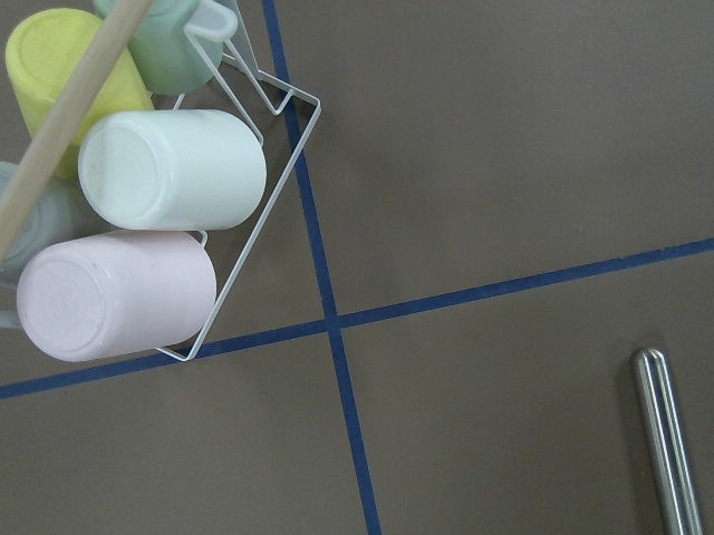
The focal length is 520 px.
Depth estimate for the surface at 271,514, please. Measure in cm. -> 38.6 cm
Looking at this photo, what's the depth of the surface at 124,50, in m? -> 0.272 m
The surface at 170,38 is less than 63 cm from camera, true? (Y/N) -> Y
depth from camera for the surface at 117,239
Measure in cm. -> 26.3 cm
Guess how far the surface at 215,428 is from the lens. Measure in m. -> 0.392 m
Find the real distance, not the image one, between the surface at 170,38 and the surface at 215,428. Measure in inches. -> 10.6 in
